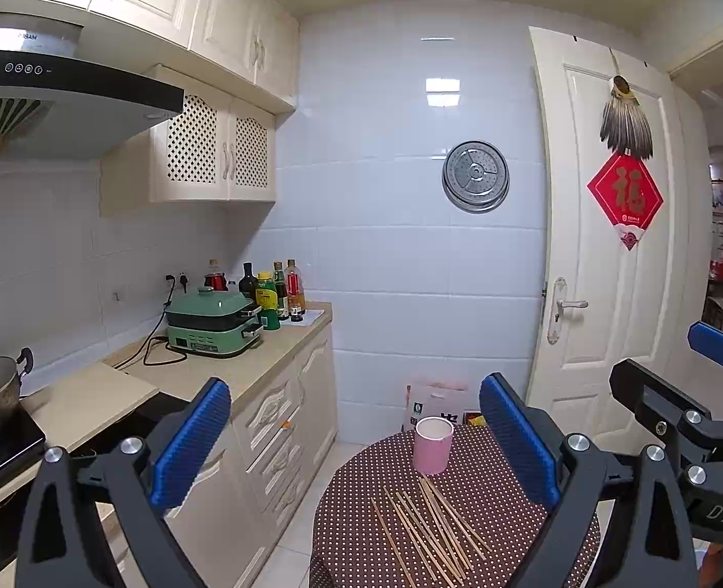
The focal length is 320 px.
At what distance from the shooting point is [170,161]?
74.9 centimetres

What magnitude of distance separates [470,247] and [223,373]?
1.021 m

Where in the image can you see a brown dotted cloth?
(369, 564)

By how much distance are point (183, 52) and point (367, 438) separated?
1.827 metres

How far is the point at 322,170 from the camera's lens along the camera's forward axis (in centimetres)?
129.9

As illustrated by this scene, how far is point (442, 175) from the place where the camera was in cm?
118.2

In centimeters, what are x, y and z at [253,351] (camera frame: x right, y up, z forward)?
(-36.4, -19.5, 102.3)

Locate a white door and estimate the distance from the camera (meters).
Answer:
(605, 280), 0.925 meters

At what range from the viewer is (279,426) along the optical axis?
978 millimetres

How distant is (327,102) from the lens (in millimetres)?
1212

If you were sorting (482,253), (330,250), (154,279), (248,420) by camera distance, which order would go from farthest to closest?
(330,250), (482,253), (154,279), (248,420)

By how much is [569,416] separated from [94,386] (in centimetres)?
167.5

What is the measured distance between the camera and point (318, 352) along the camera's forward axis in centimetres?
131.7

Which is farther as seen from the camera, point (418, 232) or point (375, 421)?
point (375, 421)

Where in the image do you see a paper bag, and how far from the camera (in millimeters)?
[433,401], 1256 millimeters

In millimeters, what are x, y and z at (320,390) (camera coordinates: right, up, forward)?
(-178, -423, 1350)

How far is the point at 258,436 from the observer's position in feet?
2.778

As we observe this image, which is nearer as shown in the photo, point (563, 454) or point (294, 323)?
point (563, 454)

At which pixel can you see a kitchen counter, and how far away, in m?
(209, 368), 0.883 m

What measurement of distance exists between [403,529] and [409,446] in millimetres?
244

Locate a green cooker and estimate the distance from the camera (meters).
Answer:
(212, 324), 0.926 meters

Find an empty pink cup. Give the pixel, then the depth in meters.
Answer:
(434, 445), 0.557 meters

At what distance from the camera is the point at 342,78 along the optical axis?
116.6cm
